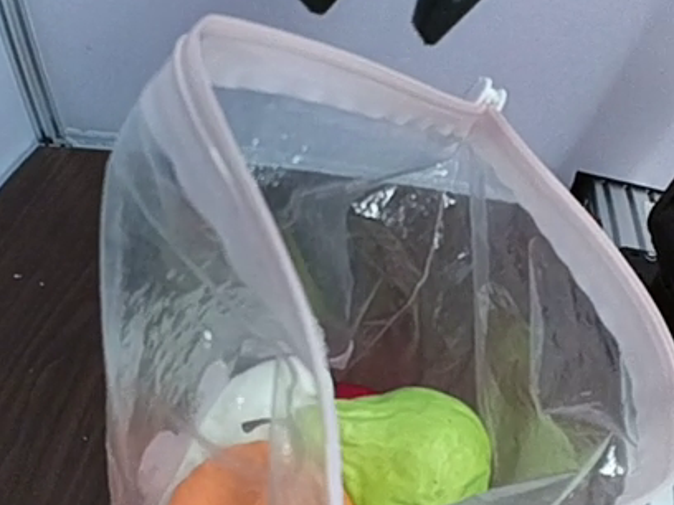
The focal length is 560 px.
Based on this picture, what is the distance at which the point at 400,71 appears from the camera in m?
0.566

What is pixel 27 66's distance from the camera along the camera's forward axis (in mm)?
629

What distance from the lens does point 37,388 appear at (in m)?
0.408

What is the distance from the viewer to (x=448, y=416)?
0.703ft

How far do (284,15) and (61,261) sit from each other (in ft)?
1.124

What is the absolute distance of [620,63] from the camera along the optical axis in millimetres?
502

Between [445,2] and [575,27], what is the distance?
422 millimetres

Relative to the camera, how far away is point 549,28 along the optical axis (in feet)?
1.631

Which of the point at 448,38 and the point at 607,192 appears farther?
the point at 607,192

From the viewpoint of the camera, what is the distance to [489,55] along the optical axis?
1.739 ft

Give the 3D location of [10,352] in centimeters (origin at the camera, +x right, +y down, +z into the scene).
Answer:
(-29.1, 8.7, 43.2)

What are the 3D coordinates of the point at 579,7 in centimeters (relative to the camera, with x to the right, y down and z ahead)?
(23.7, -24.0, 47.4)

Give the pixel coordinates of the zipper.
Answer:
(337, 63)

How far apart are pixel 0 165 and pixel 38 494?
0.477 metres

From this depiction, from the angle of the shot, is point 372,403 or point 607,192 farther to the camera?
point 607,192

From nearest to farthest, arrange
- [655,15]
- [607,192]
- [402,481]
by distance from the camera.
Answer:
[402,481], [655,15], [607,192]

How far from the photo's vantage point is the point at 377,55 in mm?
557

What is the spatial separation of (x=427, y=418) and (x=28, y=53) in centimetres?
68.2
